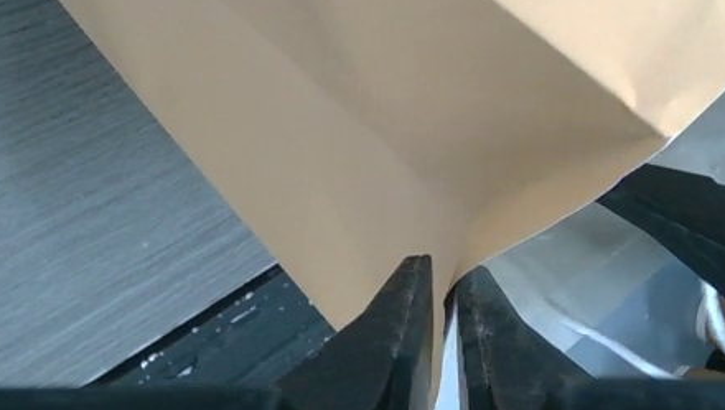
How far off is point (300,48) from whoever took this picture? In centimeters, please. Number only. 16.1
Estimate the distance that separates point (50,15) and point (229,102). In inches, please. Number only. 6.3
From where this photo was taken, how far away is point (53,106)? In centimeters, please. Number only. 32.0
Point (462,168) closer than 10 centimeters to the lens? no
